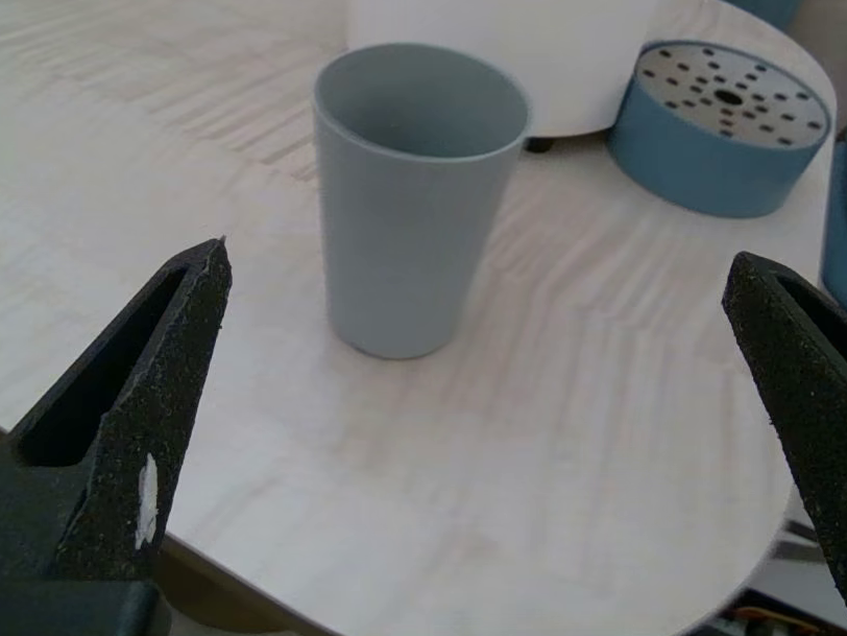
The cup is approximately 6.8 centimetres in width.
